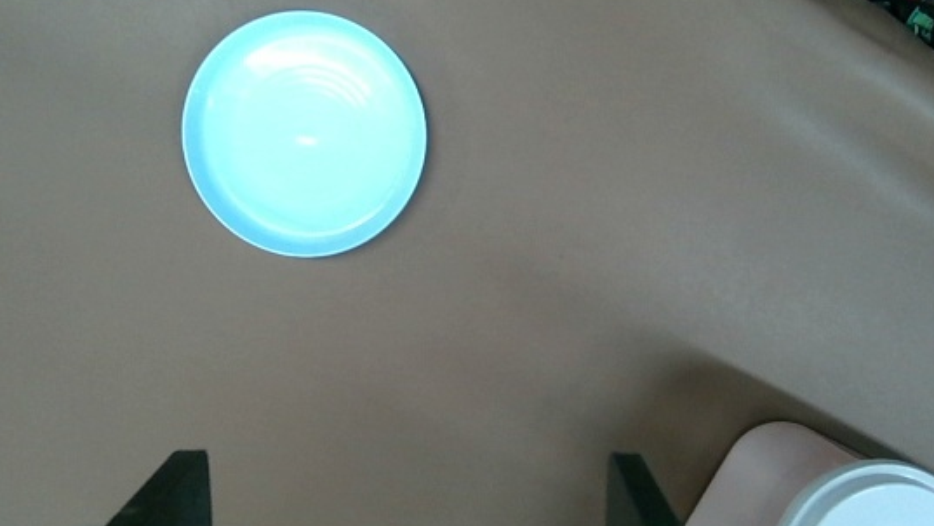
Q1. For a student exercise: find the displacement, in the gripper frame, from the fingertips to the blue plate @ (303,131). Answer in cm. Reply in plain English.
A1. Seen from the gripper's frame, the fingertips reach the blue plate by moving 10.6 centimeters to the left, 11.1 centimeters up and 37.4 centimeters forward.

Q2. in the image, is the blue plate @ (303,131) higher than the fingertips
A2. Yes.

